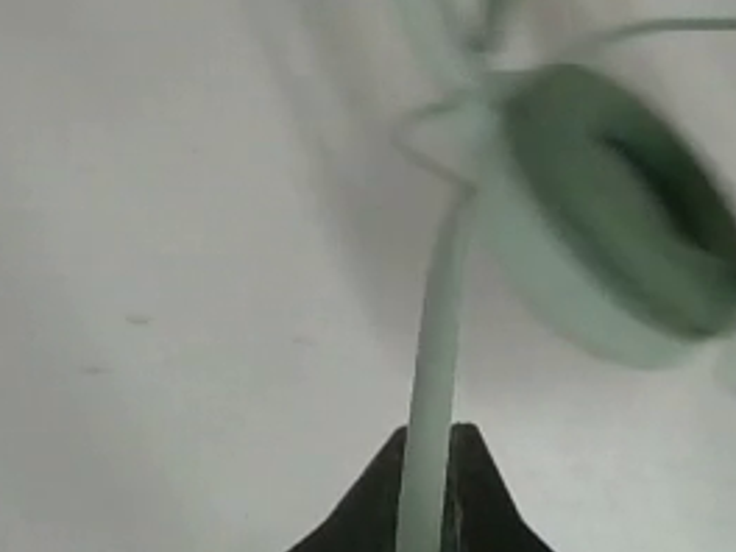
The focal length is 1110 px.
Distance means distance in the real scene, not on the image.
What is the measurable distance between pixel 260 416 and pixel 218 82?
151 millimetres

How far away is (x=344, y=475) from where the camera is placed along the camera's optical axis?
0.477 meters

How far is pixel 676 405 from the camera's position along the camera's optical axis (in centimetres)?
48.1

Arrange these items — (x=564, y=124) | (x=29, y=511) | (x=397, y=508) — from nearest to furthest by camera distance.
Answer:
1. (x=397, y=508)
2. (x=564, y=124)
3. (x=29, y=511)

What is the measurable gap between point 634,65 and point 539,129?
0.659ft

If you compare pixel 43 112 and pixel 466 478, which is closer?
pixel 466 478

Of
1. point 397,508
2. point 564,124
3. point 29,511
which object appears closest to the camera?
point 397,508

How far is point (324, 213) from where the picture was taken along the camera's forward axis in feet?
1.629

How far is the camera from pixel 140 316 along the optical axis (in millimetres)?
488

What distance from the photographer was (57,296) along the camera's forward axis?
490 mm

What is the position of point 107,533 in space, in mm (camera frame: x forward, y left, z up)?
(473, 109, -109)

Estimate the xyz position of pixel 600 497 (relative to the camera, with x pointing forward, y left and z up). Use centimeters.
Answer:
(47.5, -10.2, -9.7)

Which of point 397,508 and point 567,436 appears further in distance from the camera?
point 567,436

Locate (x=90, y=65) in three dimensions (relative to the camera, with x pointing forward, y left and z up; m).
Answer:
(0.508, 0.122, 0.094)

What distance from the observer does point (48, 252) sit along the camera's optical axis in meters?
0.493

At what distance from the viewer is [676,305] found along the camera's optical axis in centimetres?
32.1

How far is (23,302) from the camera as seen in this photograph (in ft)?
1.606

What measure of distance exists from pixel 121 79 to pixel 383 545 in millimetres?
436

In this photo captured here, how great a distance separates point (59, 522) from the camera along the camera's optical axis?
1.554 ft

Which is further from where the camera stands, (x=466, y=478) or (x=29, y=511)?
(x=29, y=511)

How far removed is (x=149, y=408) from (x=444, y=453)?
1.206ft

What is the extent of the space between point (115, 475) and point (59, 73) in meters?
0.179

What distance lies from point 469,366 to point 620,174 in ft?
0.566
